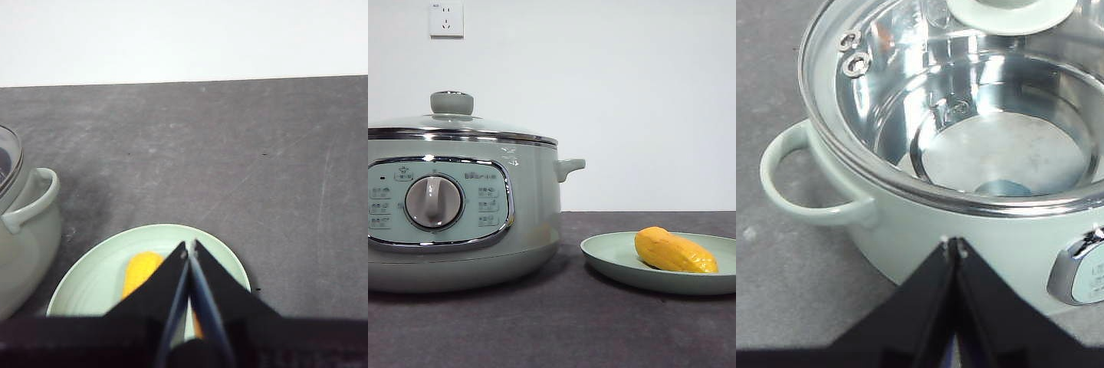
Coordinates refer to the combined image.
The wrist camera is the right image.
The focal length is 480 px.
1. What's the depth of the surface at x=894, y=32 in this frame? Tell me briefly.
Its depth is about 13 inches.
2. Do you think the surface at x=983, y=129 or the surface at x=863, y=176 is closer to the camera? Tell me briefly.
Pretty sure it's the surface at x=863, y=176.
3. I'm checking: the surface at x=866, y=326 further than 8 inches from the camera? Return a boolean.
false
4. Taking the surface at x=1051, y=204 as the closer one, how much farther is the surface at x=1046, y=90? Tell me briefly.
6 inches.
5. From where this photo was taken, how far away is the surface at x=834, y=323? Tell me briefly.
Depth: 13 inches.
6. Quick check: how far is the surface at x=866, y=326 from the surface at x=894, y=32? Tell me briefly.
Around 11 inches, point to point.
